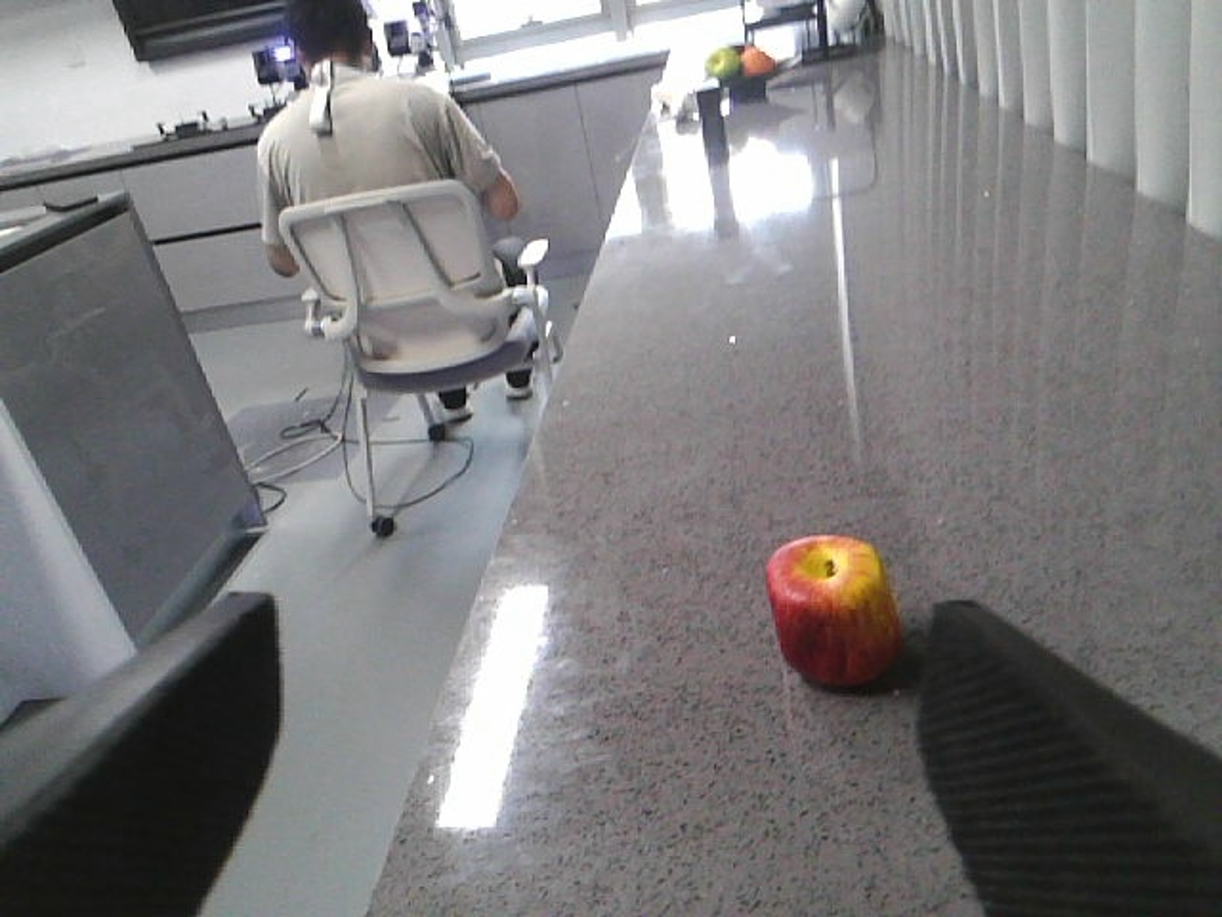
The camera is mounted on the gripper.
**Can the hand, opened 10 cm, get around the apple seen at (829, 593)? Return JSON.**
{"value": true}

